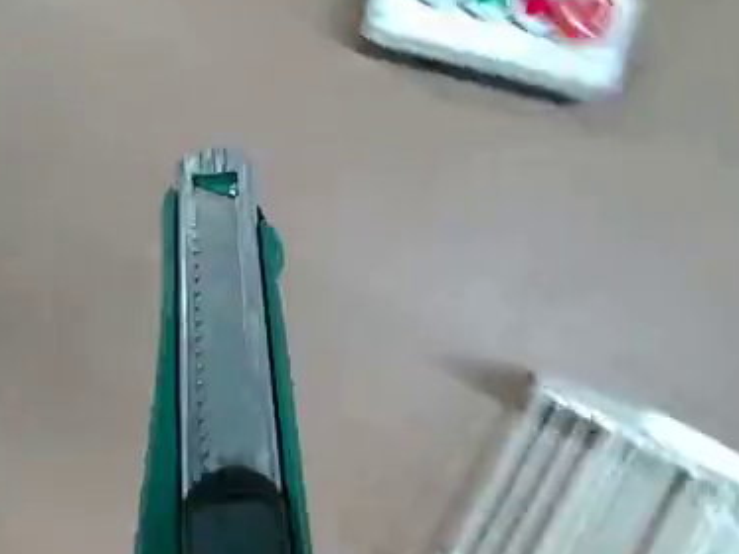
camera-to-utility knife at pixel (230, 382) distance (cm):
15
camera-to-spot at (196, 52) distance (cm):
57
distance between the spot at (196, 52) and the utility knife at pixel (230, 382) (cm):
47
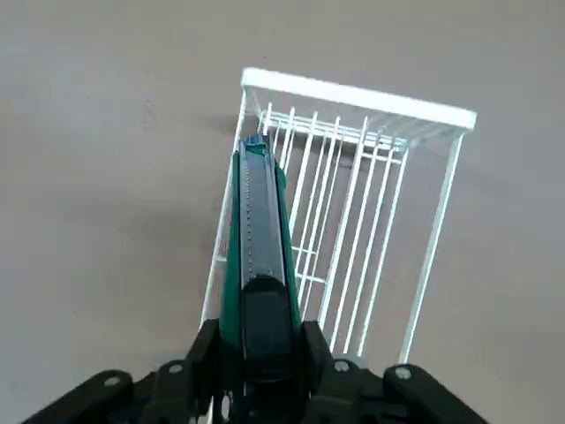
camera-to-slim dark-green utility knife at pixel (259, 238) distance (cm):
16
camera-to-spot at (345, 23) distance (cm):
42
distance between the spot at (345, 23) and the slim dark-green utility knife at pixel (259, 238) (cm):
37
